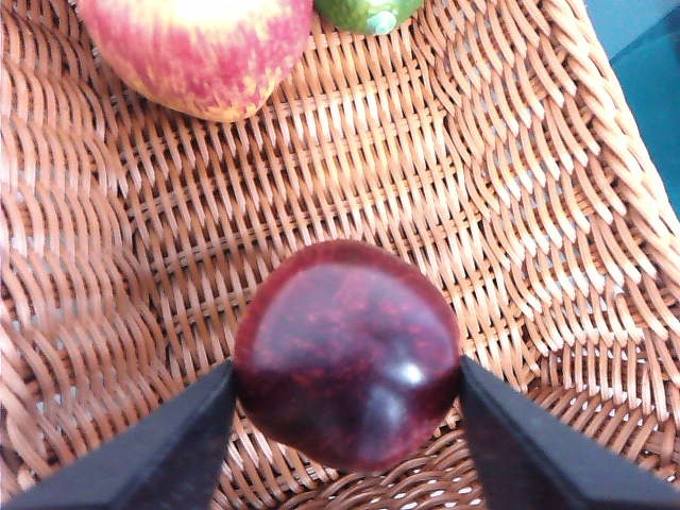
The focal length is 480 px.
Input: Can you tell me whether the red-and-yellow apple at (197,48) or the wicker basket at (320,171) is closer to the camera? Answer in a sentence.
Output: For the red-and-yellow apple at (197,48) versus the wicker basket at (320,171), closer to the camera is the red-and-yellow apple.
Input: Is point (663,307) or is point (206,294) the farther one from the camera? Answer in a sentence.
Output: In this photo, of point (663,307) and point (206,294), the more distant one is point (206,294).
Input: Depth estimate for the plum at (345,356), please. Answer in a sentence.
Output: The plum at (345,356) appears at a camera distance of 4.5 inches.
